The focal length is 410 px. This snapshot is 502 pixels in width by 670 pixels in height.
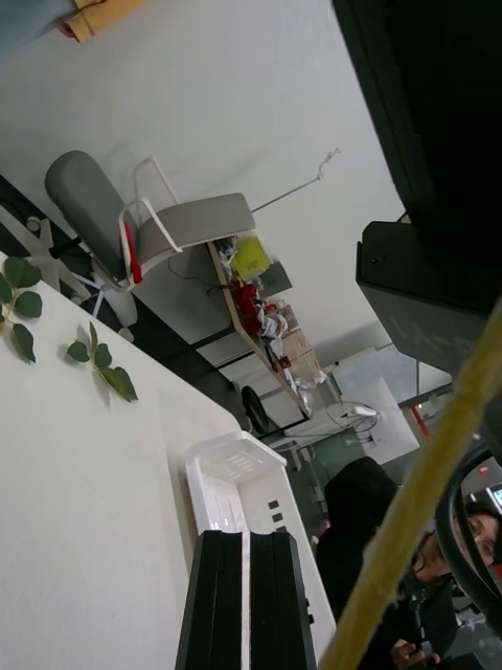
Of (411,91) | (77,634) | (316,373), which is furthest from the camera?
(316,373)

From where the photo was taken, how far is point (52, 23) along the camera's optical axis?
1333mm

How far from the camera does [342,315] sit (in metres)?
3.60

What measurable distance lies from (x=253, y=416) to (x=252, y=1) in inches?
81.85

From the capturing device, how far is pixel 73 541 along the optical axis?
0.39m

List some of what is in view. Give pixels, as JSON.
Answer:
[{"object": "tan stalk", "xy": [419, 522]}]

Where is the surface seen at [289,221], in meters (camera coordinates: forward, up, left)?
(2.587, 0.718, -0.255)

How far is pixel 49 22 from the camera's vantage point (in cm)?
130.3

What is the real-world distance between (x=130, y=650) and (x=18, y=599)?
14.7 centimetres

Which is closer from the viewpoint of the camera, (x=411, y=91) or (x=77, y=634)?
(x=411, y=91)

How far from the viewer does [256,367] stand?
4085mm

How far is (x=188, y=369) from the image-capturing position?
3.21 m

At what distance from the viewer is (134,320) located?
8.111ft

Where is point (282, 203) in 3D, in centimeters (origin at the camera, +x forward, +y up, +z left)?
(246.9, 79.3, -20.6)

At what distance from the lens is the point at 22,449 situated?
38.1 cm

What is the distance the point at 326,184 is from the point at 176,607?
2.38 m

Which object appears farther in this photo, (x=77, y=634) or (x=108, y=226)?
(x=108, y=226)

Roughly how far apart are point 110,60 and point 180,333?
6.277 feet
